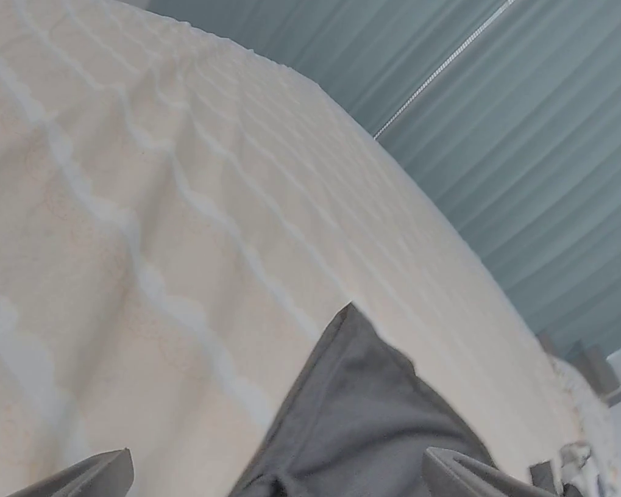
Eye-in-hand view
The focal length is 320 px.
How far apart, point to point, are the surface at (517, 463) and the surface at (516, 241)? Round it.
135 centimeters
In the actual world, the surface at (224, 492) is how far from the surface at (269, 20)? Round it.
187 centimeters
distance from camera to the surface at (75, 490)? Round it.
5 centimeters
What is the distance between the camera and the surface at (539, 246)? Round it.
138 centimeters
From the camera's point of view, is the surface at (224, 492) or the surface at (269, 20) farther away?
The surface at (269, 20)
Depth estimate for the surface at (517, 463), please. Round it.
32 centimeters
